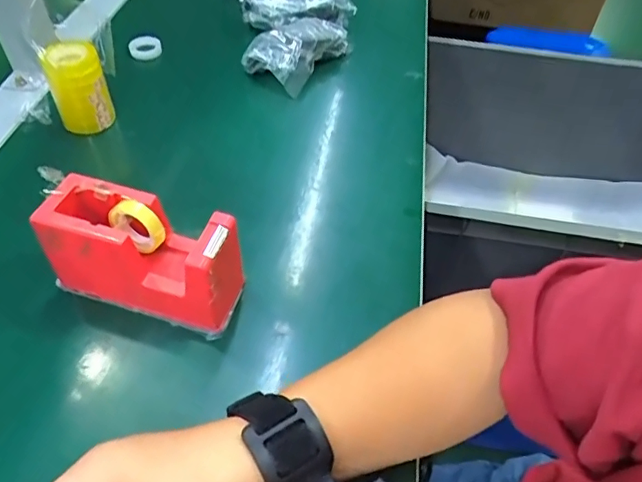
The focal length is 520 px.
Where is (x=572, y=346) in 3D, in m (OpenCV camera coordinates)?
(0.124, 0.052, 0.260)

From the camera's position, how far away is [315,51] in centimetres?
60.7

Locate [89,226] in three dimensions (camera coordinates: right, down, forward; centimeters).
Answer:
(-14.9, -1.0, 33.8)

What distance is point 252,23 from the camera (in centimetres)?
66.2

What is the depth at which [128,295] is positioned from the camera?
1.228 ft

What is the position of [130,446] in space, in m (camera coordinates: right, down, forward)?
(-0.086, 0.093, 0.237)

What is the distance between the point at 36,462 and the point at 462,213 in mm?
470

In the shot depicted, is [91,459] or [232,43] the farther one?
[232,43]

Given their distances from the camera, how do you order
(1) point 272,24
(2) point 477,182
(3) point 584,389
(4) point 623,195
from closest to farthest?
1. (3) point 584,389
2. (1) point 272,24
3. (4) point 623,195
4. (2) point 477,182

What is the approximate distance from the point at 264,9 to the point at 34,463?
1.772 ft

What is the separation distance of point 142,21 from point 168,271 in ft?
1.702

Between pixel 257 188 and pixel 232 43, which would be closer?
pixel 232 43

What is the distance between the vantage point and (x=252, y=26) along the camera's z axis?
66.4cm

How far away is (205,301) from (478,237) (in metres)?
0.376

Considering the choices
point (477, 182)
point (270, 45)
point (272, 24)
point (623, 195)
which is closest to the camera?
point (270, 45)

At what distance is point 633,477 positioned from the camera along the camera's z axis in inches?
10.10

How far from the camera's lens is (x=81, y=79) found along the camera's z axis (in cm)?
47.5

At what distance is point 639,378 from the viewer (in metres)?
0.228

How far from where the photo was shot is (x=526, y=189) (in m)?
0.996

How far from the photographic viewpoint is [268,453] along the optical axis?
231 mm

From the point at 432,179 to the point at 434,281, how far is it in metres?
0.389

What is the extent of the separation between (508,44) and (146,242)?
666mm

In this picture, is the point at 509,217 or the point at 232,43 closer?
the point at 509,217
